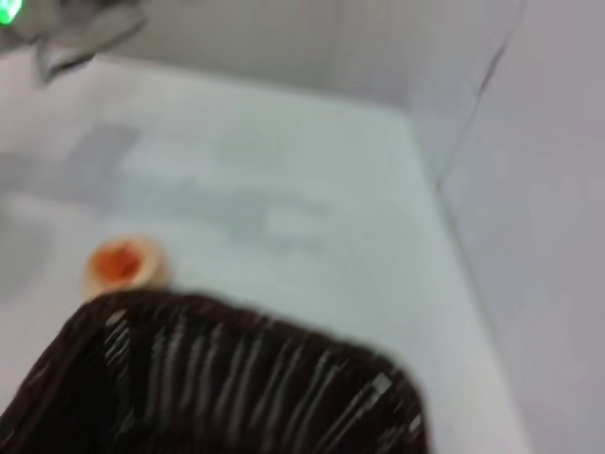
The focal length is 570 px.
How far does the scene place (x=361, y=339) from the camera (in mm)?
477

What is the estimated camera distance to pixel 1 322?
419 mm

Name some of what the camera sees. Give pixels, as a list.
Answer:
- green light (14, 14)
- pastry (123, 265)
